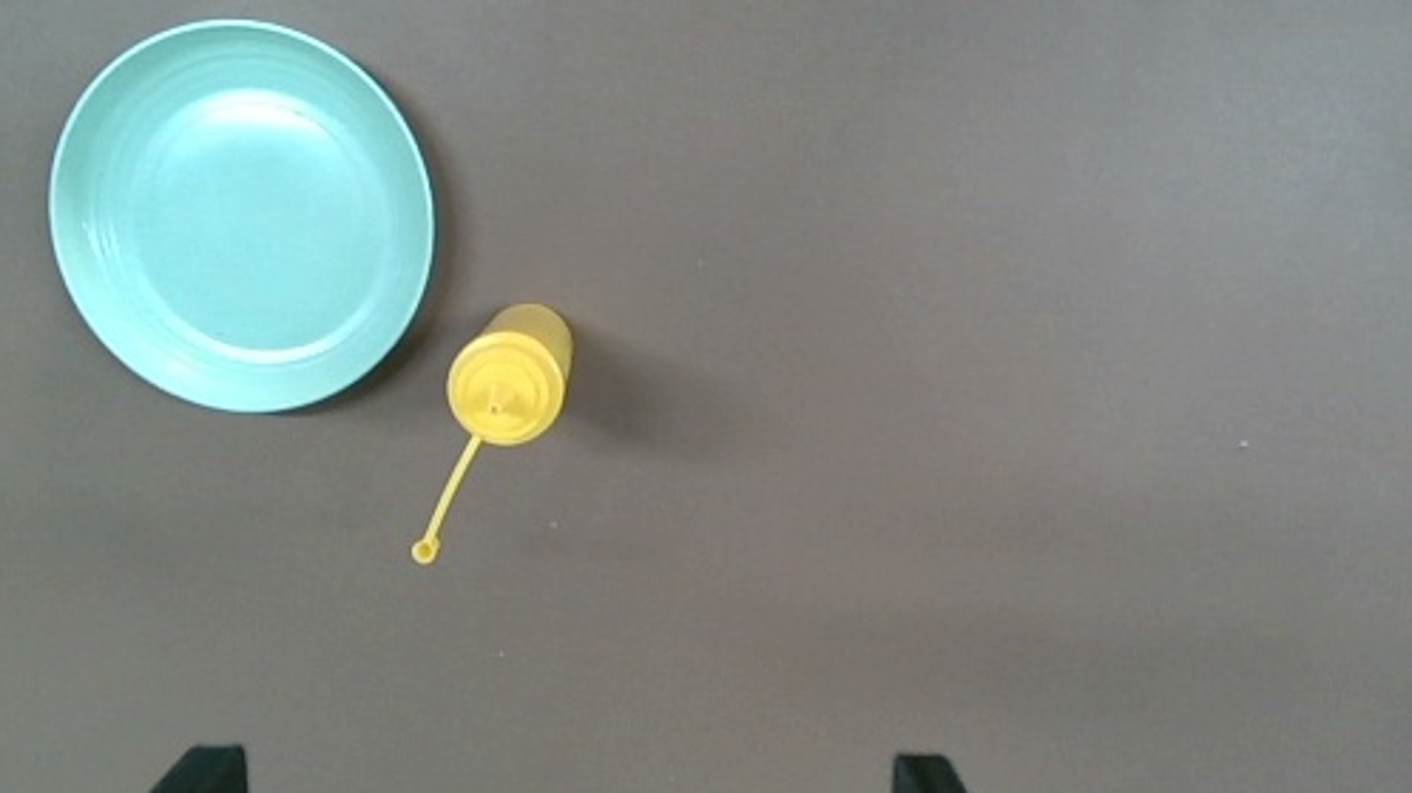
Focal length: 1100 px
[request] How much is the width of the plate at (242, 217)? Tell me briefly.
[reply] I'd put it at 197 millimeters.
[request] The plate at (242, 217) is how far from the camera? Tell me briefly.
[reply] It's 580 millimeters away.
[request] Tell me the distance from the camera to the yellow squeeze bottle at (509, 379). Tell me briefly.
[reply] Roughly 445 millimeters from the viewpoint.
